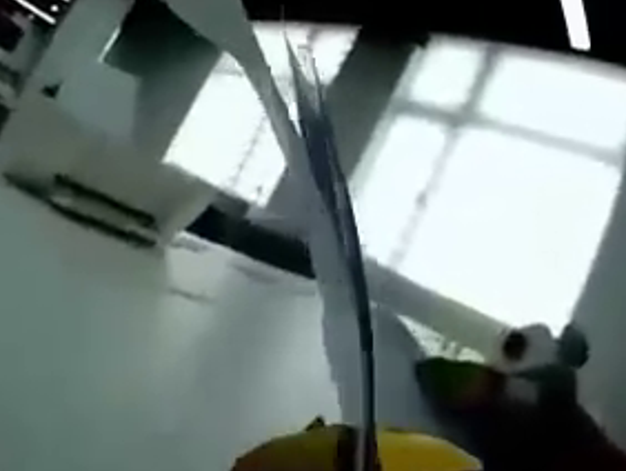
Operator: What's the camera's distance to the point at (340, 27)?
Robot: 154.4 in
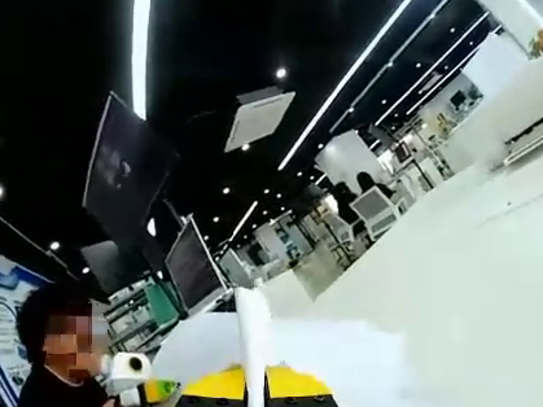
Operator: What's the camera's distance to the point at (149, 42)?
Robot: 61.3 in
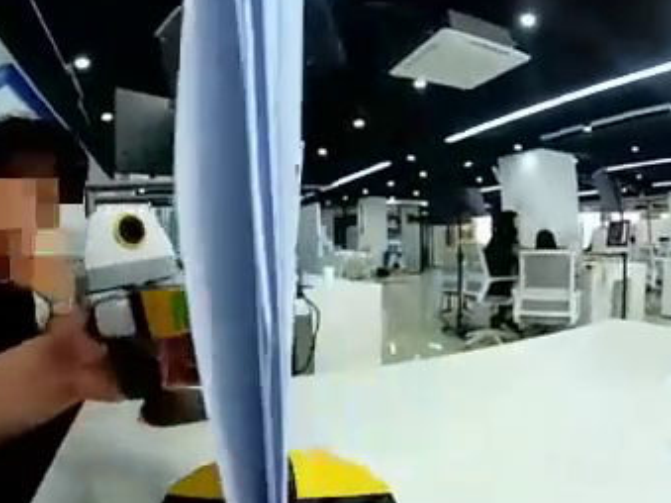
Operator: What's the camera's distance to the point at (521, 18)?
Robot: 110.8 in
